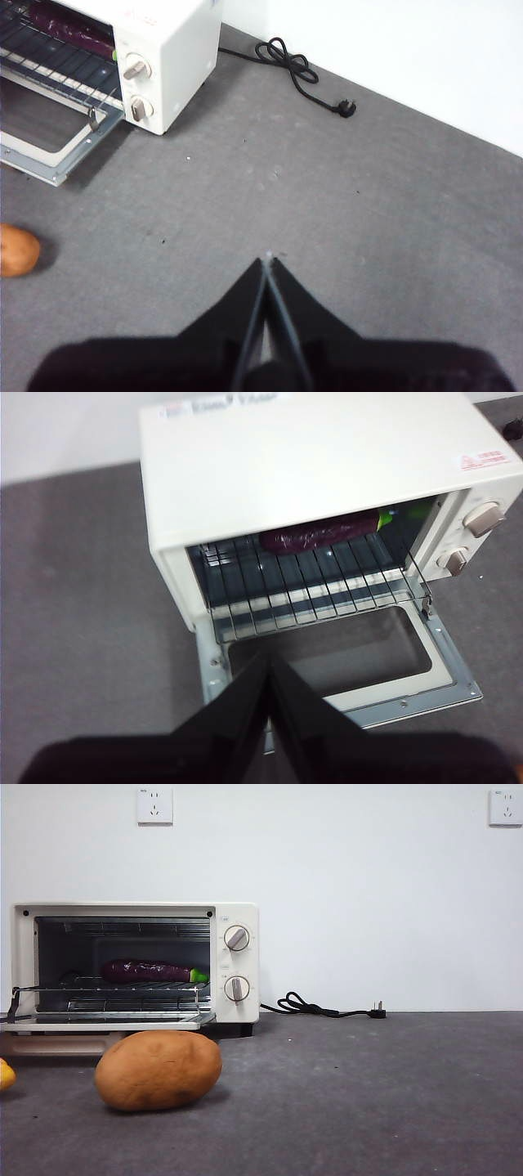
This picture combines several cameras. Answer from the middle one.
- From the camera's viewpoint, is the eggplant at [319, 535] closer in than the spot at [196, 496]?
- no
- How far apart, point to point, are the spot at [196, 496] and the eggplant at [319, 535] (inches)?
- The distance is about 6.1 inches.
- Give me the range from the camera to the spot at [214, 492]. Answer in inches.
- Approximately 13.4 inches.
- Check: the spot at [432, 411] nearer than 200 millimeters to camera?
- no
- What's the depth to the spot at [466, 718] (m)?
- I'd estimate 0.430 meters.
